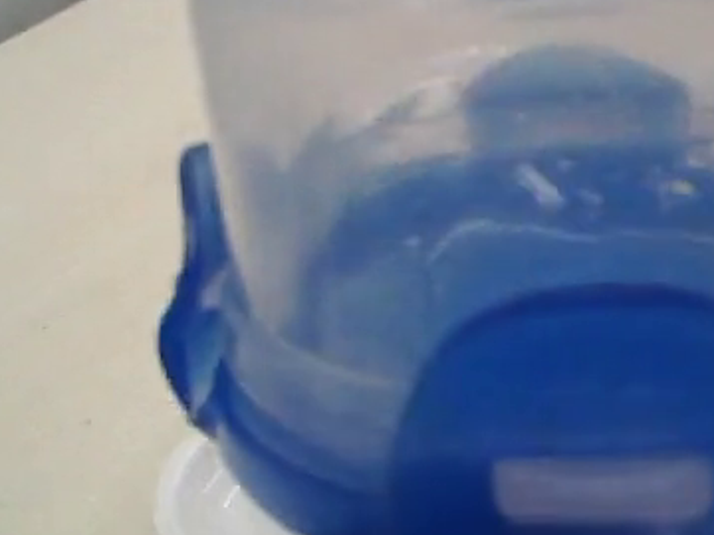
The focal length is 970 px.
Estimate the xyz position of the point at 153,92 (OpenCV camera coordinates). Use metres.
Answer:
(-0.088, -0.077, 0.446)

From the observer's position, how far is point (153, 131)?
1.388ft

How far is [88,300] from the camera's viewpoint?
353 millimetres

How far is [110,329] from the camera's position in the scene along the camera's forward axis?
1.117 ft

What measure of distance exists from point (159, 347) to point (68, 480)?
5.0 cm

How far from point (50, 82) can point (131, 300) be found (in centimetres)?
15.8

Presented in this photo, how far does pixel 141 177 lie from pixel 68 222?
0.03 m

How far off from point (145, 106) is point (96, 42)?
6.5cm

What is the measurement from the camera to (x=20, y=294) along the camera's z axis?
14.13 inches

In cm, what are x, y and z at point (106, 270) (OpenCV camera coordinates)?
(-8.9, 0.1, 36.3)

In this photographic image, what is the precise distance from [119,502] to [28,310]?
95 mm

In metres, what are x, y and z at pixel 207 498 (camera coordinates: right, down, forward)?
(-0.042, 0.066, 0.282)

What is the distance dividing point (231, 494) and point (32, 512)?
0.186 ft

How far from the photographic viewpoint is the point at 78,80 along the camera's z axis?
0.46 m

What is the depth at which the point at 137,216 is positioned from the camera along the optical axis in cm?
38.3

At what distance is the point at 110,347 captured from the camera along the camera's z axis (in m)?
0.33

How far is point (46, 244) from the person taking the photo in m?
0.38

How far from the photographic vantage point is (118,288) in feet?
1.16
